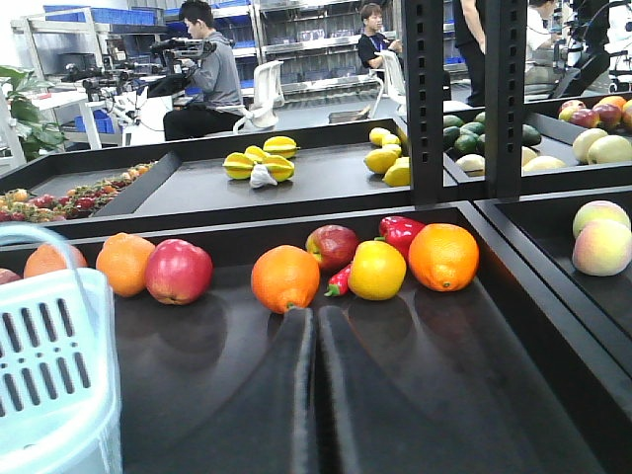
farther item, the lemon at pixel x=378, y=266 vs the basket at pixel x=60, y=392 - the lemon
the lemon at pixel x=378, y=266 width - 71 mm
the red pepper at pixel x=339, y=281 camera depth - 683 mm
